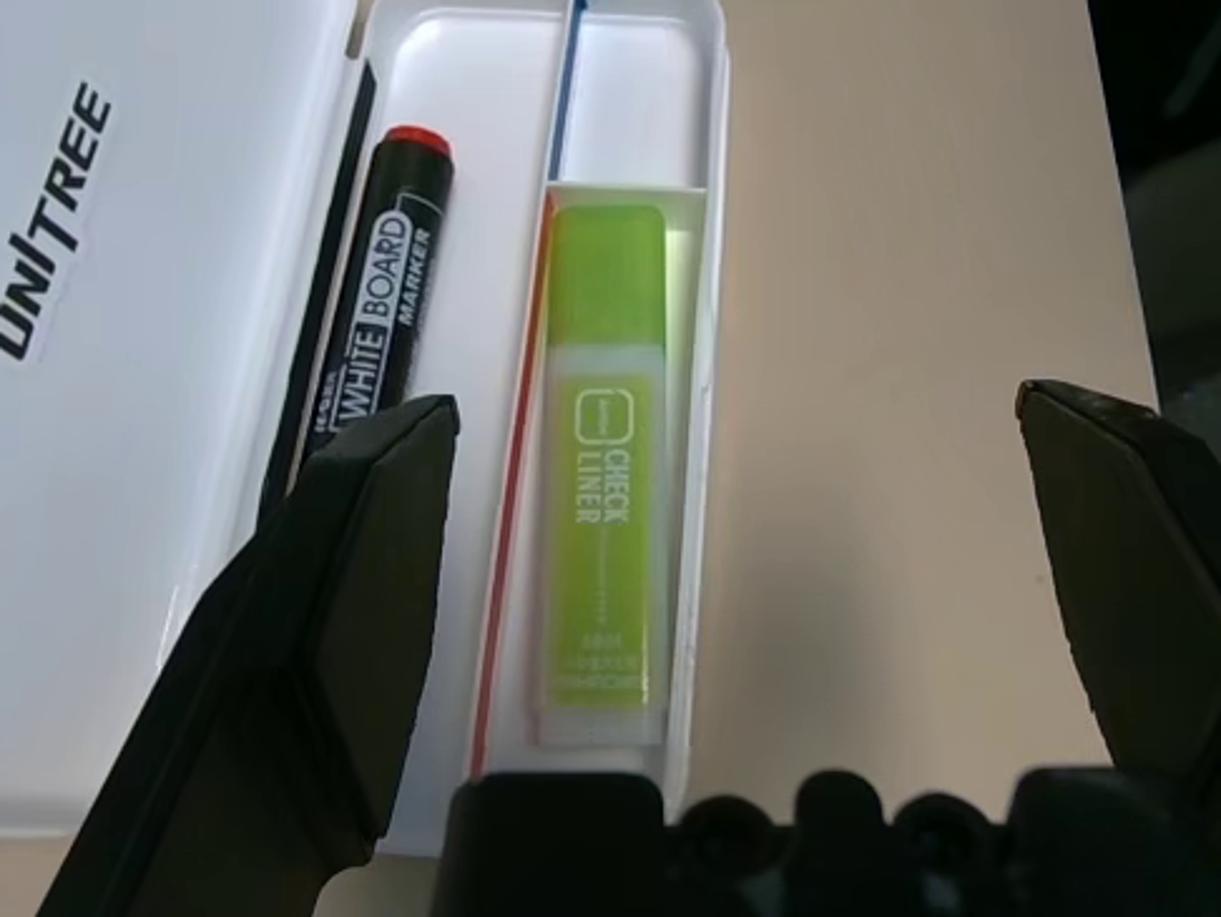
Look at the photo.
width across the light green highlighter at (604,584) - 0.024m.
physical length of the light green highlighter at (604,584) - 0.111m.
sensor-to-light green highlighter at (604,584) distance - 0.188m.
